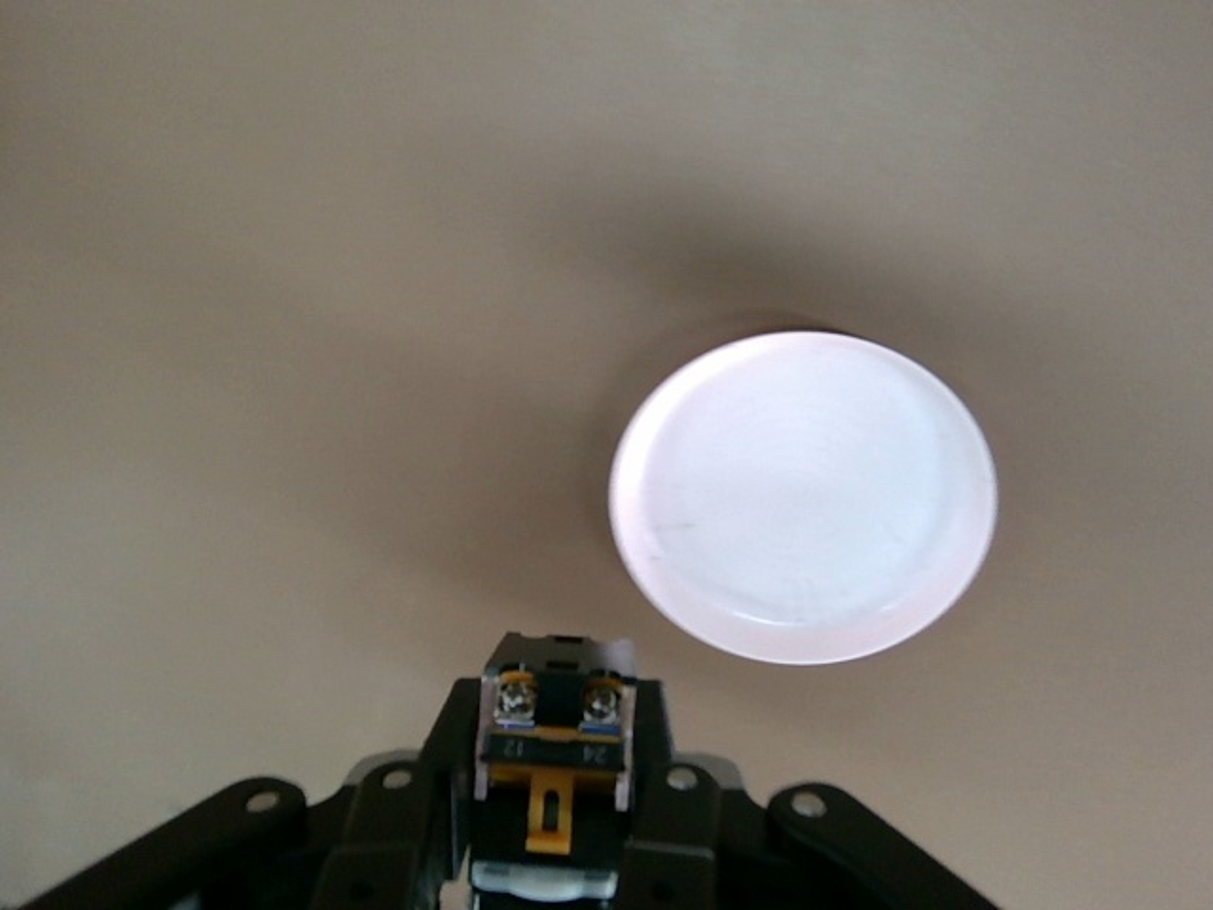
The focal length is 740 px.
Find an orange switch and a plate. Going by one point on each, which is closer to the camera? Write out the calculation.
Orange switch: at (554, 749), depth ≈ 12.4 cm
Plate: at (802, 497), depth ≈ 38.0 cm
Depths: 12.4 < 38.0
Answer: orange switch
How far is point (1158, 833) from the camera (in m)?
0.426
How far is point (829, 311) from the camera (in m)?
0.344
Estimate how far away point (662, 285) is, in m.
0.354
